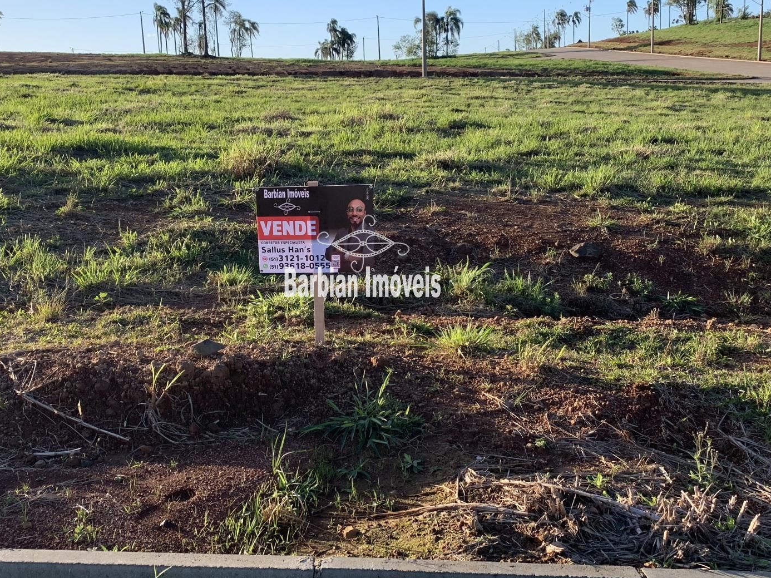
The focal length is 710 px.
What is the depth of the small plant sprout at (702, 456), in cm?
339.5
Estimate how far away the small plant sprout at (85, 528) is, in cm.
293.9
